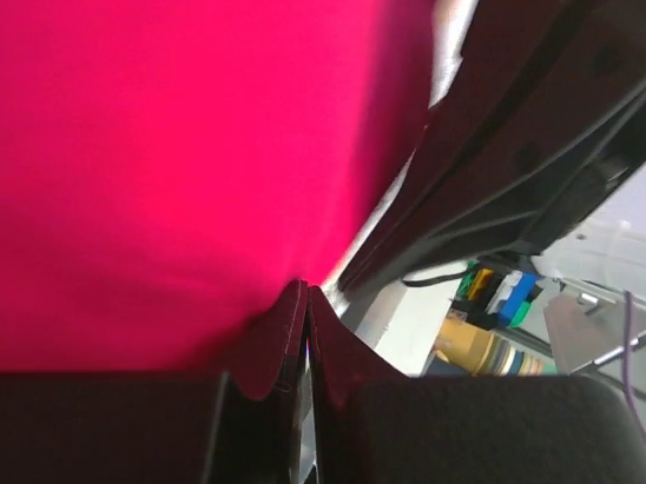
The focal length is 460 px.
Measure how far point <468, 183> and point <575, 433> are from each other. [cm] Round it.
13 cm
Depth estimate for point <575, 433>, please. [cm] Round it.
3 cm
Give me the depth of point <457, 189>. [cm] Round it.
15 cm
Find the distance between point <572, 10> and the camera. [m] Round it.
0.12 m
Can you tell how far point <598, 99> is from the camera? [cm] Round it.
12 cm
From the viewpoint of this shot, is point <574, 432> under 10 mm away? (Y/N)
N
